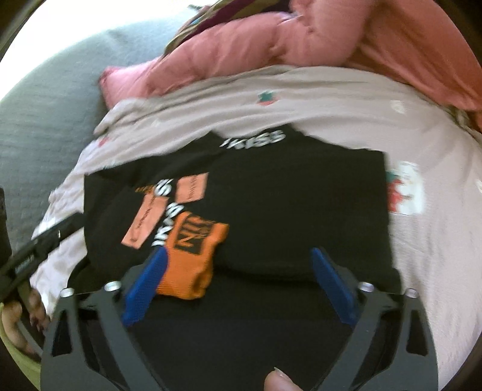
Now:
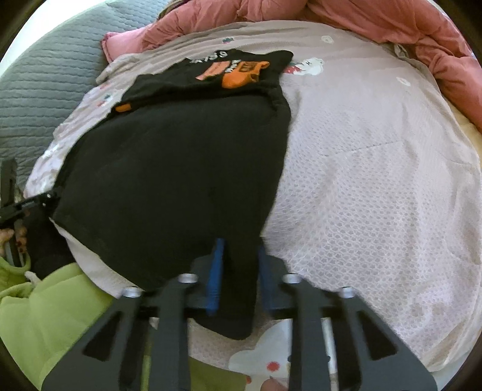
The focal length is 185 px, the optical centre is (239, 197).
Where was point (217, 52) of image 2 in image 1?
[266, 132]
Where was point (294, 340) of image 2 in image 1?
on the gripper
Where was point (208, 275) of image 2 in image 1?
on the gripper
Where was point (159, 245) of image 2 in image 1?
out of view
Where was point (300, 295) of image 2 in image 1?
on the gripper
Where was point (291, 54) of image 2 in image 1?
[387, 158]
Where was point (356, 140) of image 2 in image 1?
out of view
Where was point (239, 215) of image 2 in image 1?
out of view
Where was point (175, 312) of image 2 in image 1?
on the gripper
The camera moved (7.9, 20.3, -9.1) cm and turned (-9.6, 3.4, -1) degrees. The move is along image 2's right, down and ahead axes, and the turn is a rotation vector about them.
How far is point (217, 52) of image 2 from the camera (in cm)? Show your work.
Same point in image 1: (266, 132)
Lens distortion: too large to triangulate
Depth by eye ≈ 33.7 cm
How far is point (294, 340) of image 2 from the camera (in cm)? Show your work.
Same point in image 1: it moves with the camera, so can't triangulate
Depth by eye ≈ 4.8 cm
